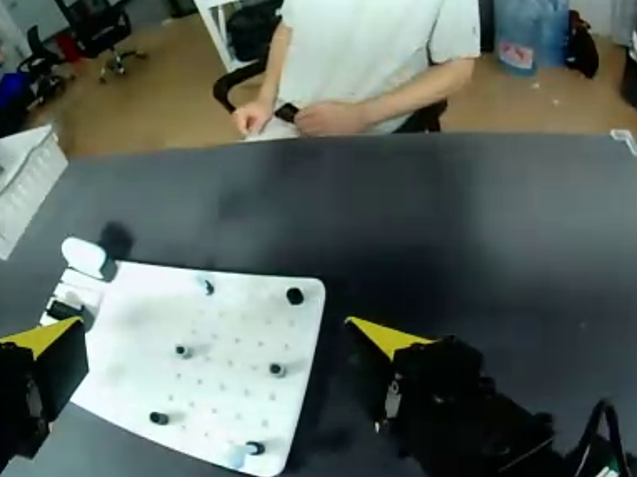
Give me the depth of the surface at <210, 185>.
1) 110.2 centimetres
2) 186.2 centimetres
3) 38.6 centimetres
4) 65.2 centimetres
3
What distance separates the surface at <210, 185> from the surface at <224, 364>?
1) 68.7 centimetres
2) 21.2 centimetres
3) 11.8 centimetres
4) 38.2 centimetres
2
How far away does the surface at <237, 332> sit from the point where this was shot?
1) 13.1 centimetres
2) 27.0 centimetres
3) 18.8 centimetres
2
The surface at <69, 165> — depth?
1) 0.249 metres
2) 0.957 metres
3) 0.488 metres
3
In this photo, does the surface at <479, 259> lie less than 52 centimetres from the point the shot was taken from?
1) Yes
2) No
1
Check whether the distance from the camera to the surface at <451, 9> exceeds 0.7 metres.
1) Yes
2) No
2
